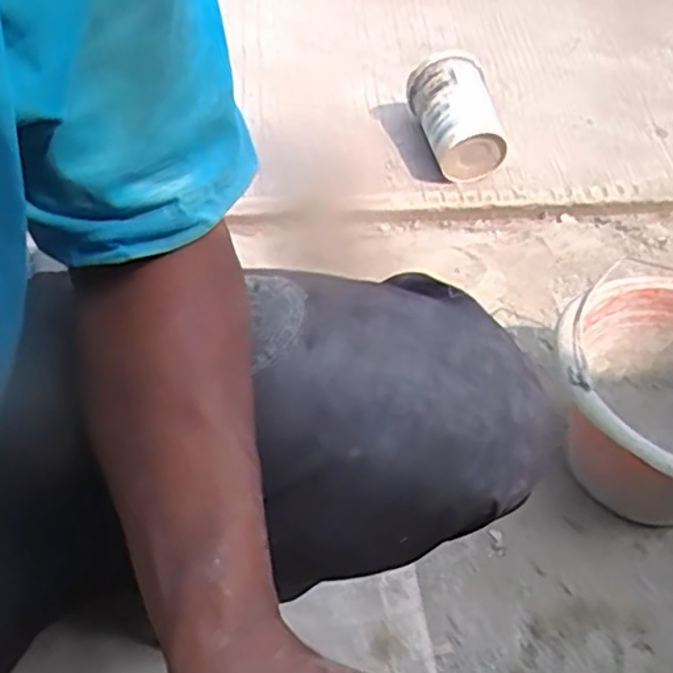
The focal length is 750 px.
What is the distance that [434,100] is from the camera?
1.041m

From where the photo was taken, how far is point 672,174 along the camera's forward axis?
1107mm

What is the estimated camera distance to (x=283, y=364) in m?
0.360

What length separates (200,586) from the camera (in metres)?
0.244

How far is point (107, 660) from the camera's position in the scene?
0.621m

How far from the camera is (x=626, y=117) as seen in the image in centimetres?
117.5

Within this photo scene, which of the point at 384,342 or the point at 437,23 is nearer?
the point at 384,342

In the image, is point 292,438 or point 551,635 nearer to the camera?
point 292,438

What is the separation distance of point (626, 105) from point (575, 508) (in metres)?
0.736

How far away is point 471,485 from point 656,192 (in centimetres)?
88.9

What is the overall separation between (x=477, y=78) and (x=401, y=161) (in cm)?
15.4

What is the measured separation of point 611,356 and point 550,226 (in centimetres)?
27.4

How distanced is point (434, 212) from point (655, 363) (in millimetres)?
368

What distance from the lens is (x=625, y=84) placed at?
4.058 feet

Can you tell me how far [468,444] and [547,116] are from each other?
0.957m

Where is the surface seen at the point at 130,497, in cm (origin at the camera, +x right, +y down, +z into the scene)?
(-7.9, 6.2, 29.0)

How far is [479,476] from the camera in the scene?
336 mm

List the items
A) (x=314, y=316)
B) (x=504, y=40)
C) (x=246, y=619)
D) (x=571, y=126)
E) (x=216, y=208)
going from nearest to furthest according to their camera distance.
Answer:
1. (x=246, y=619)
2. (x=216, y=208)
3. (x=314, y=316)
4. (x=571, y=126)
5. (x=504, y=40)

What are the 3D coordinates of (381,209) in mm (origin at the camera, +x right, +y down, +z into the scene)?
(64, -176, 1059)

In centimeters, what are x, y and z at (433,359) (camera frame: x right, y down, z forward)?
(4.6, 1.1, 35.4)

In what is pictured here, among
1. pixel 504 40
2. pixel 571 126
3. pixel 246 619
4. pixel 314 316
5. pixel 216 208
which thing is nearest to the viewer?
pixel 246 619

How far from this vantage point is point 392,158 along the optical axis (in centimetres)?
110.3

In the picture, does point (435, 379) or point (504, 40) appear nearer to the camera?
point (435, 379)
